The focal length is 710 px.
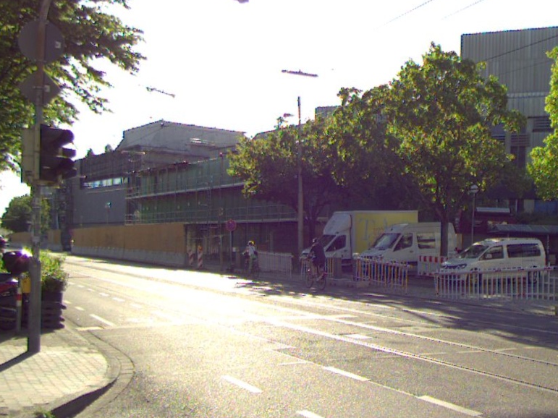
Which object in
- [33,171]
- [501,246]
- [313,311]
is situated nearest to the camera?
[33,171]

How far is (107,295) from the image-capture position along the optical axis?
19651mm

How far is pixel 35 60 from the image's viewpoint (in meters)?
10.4

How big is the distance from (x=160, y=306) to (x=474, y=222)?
141 feet

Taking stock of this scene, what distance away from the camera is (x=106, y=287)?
22.5 meters

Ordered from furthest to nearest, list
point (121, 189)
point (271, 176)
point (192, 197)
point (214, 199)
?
point (121, 189) > point (192, 197) > point (214, 199) > point (271, 176)

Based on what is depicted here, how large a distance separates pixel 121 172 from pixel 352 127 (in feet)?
178

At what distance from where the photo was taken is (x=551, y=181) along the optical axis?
133ft

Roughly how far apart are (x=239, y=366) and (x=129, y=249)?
55.8 meters

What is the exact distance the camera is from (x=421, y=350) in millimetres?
10179

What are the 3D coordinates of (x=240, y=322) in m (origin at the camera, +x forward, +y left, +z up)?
(13.34, 0.70, -2.06)

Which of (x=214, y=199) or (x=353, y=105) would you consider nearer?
(x=353, y=105)

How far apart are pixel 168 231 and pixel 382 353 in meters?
43.9

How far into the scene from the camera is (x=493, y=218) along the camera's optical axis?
5261cm

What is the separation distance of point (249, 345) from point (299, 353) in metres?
1.13

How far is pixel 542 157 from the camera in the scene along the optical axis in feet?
133

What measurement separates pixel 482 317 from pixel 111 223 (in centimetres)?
5865

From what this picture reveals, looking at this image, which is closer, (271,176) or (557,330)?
(557,330)

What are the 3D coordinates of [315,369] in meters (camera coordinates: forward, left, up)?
(8.47, -0.44, -1.86)

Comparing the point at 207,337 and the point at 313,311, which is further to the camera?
the point at 313,311

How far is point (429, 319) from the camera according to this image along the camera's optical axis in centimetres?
1463

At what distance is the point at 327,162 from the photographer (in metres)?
41.9

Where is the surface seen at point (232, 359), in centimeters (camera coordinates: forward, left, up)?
(937, 59, -190)
